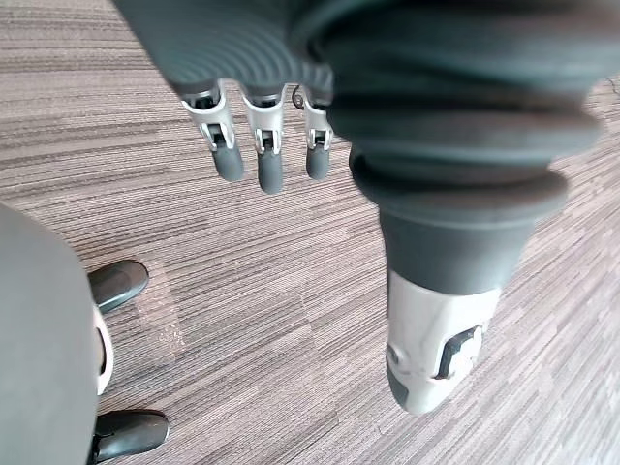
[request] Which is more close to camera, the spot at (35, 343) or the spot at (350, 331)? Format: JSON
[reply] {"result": "spot at (35, 343)"}
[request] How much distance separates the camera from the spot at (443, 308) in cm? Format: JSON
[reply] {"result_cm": 7.2}
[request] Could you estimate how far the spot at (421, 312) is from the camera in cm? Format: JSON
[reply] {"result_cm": 7.7}
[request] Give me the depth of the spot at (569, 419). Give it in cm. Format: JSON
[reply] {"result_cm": 127.1}
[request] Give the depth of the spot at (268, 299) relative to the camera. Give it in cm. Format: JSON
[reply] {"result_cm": 64.9}
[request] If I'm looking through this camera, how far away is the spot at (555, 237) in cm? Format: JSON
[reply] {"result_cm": 135.2}
